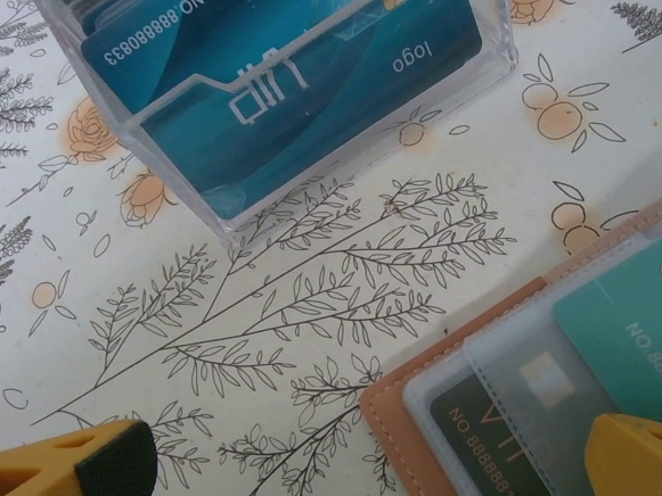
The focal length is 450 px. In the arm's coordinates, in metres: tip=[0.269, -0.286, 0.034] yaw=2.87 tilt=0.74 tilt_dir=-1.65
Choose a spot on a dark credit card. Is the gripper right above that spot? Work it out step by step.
Dark credit card: at (501, 455)
Spot straight below the gripper: (386, 432)
Error right in the image ≈ 0.028 m
Error up in the image ≈ -0.005 m
Image right, in the arm's axes = (cos(yaw), sin(yaw)) = (cos(2.87), sin(2.87)) = (-0.963, 0.268)
Image up, in the arm's axes = (-sin(yaw), cos(yaw)) = (-0.268, -0.963)
Move = error right * image right + error up * image up = 0.028 * (-0.963, 0.268) + (-0.005) * (-0.268, -0.963) = (-0.026, 0.012) m
New position = tip + move = (0.269, -0.286) + (-0.026, 0.012) = (0.243, -0.274) m
Length of the move = sqrt((-0.026)^2 + 0.012^2) = 0.029 m
Lined up (within 0.02 m)? 0.029 >= 0.02, so no
